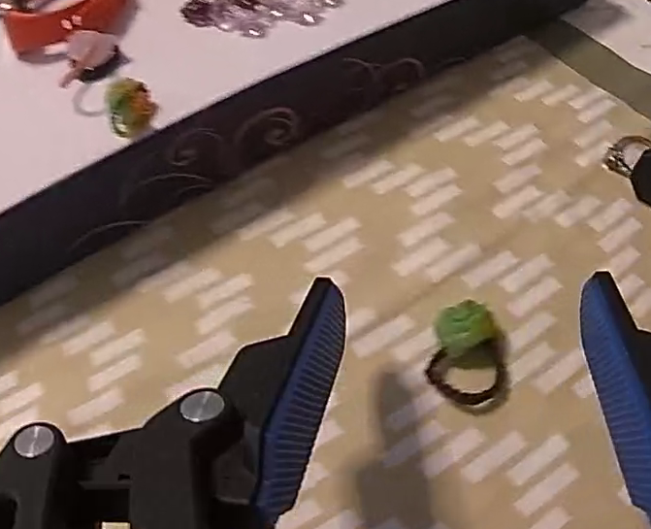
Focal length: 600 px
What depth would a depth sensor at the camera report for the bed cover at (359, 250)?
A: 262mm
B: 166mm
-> B
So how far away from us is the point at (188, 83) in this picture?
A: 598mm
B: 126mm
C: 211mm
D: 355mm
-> C
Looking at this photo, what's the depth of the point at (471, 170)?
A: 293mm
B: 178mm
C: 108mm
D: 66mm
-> B
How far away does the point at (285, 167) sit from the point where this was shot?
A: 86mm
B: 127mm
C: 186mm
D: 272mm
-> C
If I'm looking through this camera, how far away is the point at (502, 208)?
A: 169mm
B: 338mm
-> A
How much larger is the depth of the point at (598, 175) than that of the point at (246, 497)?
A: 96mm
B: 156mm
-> A
